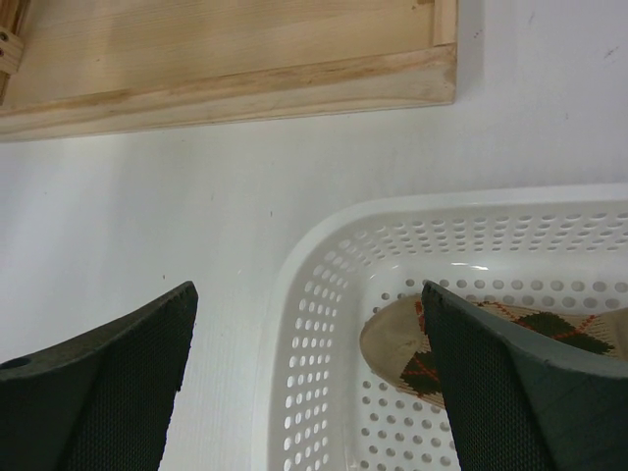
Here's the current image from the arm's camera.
Q1. Tell me if the spot at pixel (359,443) is beyond 0.5 meters from the camera.
1) No 2) Yes
A1. 1

Q2. What's the distance to the spot at pixel (242,50) from the camera position?
1) 0.723 meters 2) 1.367 meters 3) 0.382 meters 4) 0.202 meters
A2. 3

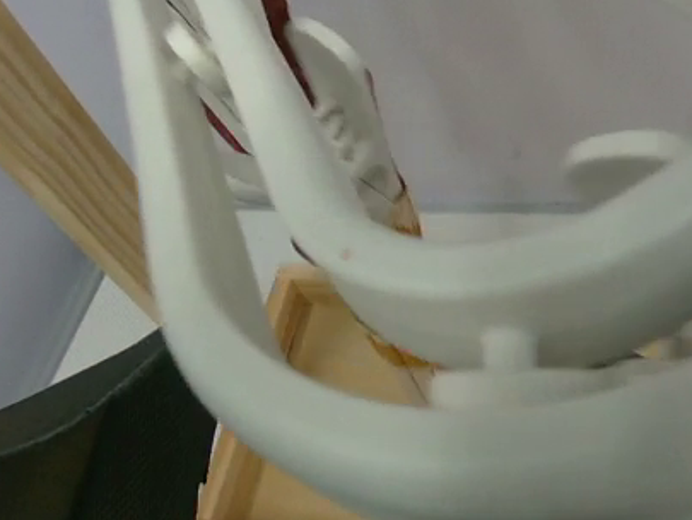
Q3. Tell me if the spot at pixel (156,500) is beyond 0.3 meters from the camera.
1) No 2) Yes
A3. 1

Q4. What's the distance to the spot at pixel (70,175) from the camera position?
1) 0.323 meters 2) 0.178 meters
A4. 1

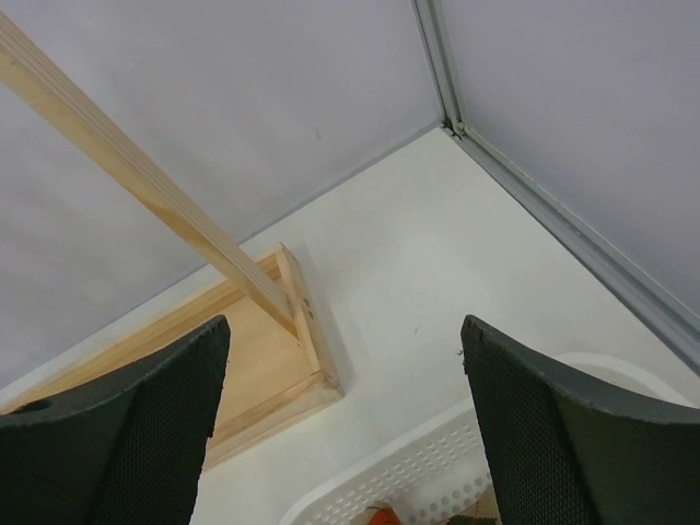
Q5. Tell me if the spot at pixel (330,228) is beyond 1.3 meters from the camera.
1) No 2) Yes
A5. 1

Q6. What's the distance to the spot at pixel (551,316) from the camera position?
1) 0.755 meters 2) 0.271 meters 3) 0.452 meters 4) 1.260 meters
A6. 3

